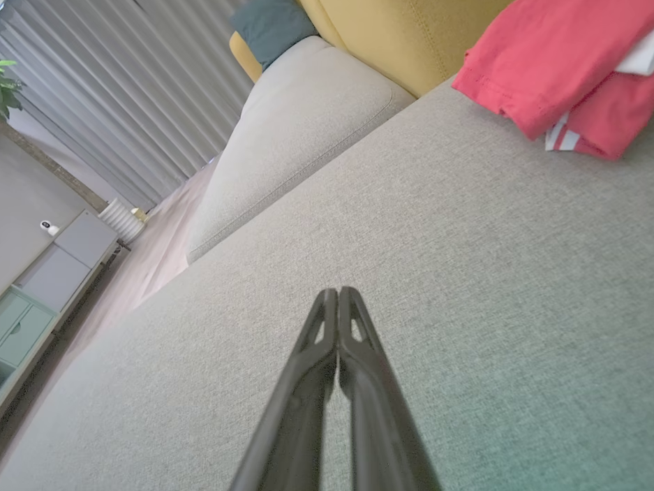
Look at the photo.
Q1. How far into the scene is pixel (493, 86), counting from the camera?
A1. 24.8 centimeters

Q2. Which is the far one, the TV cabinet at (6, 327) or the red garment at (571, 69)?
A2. the TV cabinet

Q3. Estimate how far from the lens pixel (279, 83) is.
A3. 137.5 centimeters

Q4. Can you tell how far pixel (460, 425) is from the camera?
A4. 13.8 centimeters

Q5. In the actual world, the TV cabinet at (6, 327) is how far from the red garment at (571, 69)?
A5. 274.1 centimeters

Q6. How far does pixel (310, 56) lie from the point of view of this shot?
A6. 147.7 centimeters

